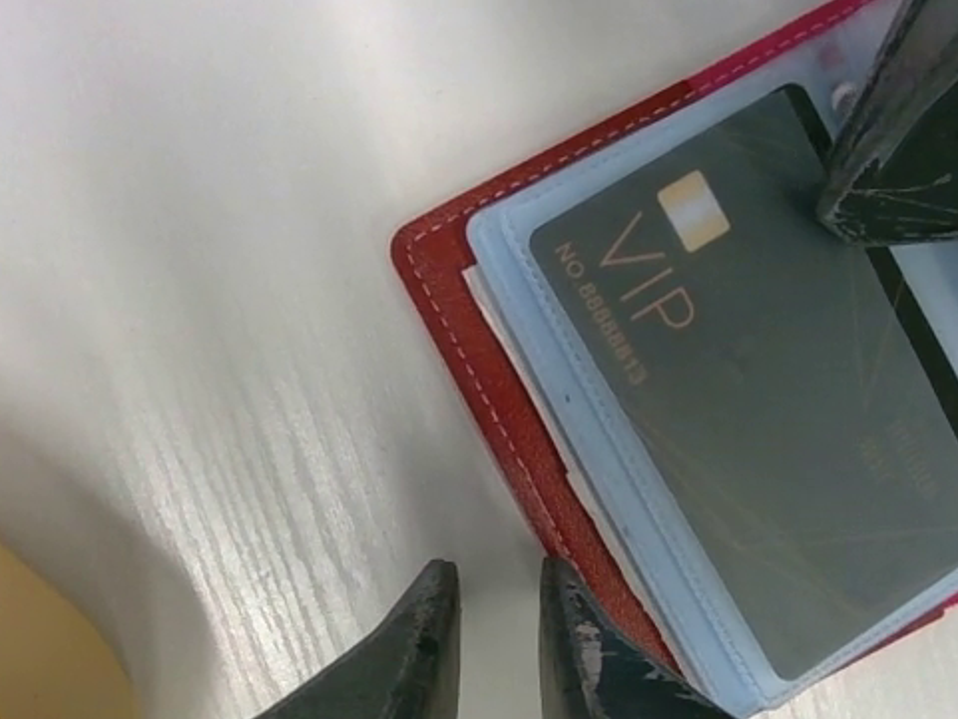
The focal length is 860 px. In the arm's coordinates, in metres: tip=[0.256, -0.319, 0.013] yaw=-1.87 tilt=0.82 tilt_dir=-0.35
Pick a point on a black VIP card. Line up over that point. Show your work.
Black VIP card: pixel (751, 325)
Where the gripper would land: (496, 576)
Error right in the picture ≈ 0.042 m
Error up in the picture ≈ 0.042 m
Picture right, in the arm's axes = (cos(yaw), sin(yaw)) = (cos(-1.87), sin(-1.87)) = (-0.295, -0.956)
Picture up, in the arm's axes = (-sin(yaw), cos(yaw)) = (0.956, -0.295)
Move = error right · picture right + error up · picture up = 0.042 · (-0.295, -0.956) + 0.042 · (0.956, -0.295) = (0.028, -0.053) m
Target = tip + move = (0.256, -0.319) + (0.028, -0.053) = (0.284, -0.372) m
Length of the move = √(0.028² + (-0.053)²) = 0.060 m
Lined up before moving (within 0.02 m)? 0.060 ≥ 0.02, so no
